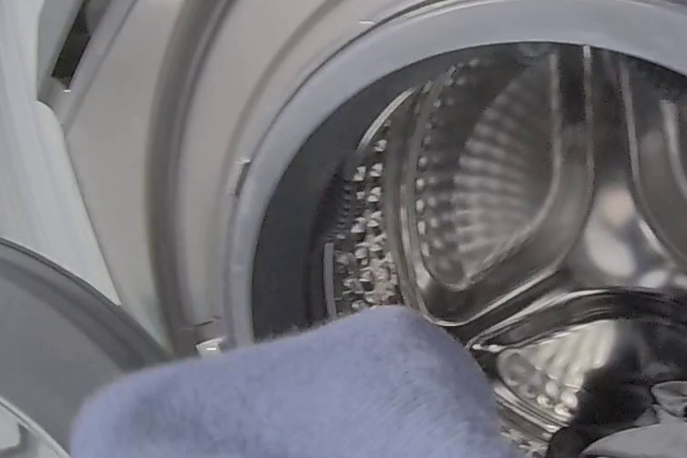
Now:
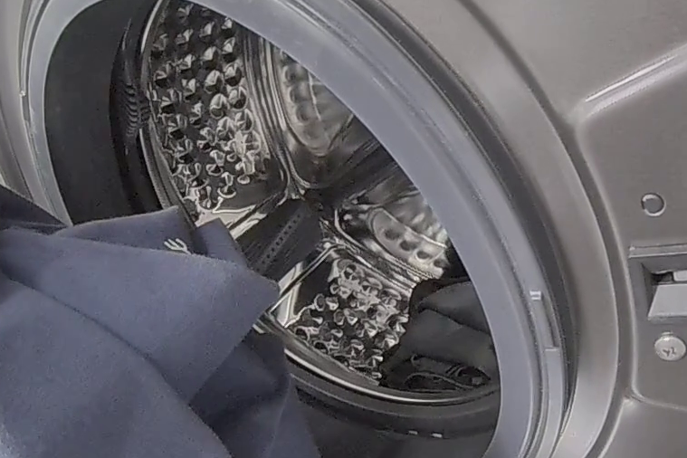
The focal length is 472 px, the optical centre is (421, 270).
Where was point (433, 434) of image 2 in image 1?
out of view
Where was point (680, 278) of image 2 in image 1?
out of view
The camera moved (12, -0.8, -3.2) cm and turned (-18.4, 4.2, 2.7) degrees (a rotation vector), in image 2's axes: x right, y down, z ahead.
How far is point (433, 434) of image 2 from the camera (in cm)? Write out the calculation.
Match in image 1: out of view, so can't triangulate
Depth by eye ≈ 30.8 cm
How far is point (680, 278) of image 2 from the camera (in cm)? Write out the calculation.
Match in image 1: out of view, so can't triangulate
Depth by eye ≈ 11.1 cm
